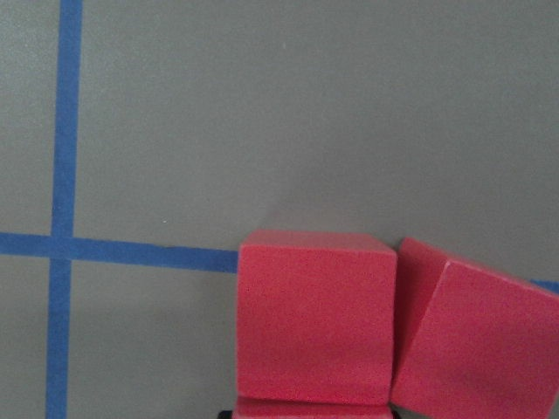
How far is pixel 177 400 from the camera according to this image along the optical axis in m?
0.185

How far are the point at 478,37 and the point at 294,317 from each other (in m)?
0.140

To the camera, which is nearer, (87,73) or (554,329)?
(554,329)

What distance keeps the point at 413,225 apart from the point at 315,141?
56mm

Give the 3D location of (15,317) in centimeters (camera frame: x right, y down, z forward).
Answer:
(-12.1, 4.9, 18.5)

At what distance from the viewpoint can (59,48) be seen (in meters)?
0.177

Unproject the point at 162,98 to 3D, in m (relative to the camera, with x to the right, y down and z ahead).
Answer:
(-0.051, -0.049, 0.177)

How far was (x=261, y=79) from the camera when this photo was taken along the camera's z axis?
0.576 ft

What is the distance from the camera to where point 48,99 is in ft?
0.587

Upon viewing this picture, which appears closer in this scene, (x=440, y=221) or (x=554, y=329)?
(x=554, y=329)

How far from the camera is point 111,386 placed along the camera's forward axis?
18.6 cm

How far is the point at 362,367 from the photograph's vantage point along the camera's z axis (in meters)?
0.131

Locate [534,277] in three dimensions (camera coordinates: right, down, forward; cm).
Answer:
(11.1, 2.9, 17.7)

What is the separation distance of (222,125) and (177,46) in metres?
0.039

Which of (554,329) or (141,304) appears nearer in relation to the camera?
(554,329)

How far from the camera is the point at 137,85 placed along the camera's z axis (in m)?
0.177

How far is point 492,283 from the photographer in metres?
0.131

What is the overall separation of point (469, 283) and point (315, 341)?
53 mm

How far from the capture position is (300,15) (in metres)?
0.173

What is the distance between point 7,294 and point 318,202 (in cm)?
14.8

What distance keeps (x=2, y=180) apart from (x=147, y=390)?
116 millimetres
